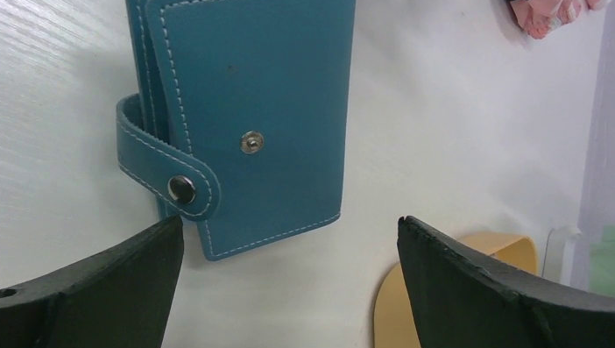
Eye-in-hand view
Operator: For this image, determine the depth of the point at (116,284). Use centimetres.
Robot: 9.0 centimetres
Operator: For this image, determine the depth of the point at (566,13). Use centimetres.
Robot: 38.3 centimetres
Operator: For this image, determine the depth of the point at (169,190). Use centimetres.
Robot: 11.7 centimetres
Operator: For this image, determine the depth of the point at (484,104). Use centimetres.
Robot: 36.4 centimetres
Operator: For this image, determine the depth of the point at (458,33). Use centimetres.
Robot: 33.2 centimetres
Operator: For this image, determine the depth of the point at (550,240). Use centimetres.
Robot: 49.3 centimetres
